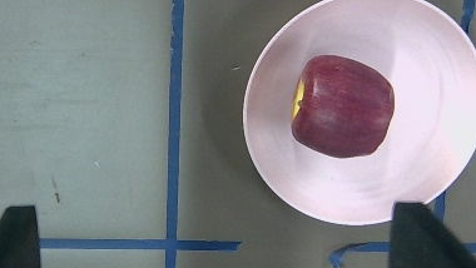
From the wrist camera view, how far is the bowl at x=395, y=33 from the fingertips?
373 mm.
Sideways adjustment for the apple at x=342, y=110?
Right by 107 mm.
gripper pushed 200 mm where it points... still short of the apple at x=342, y=110? Answer yes or no.
Yes.
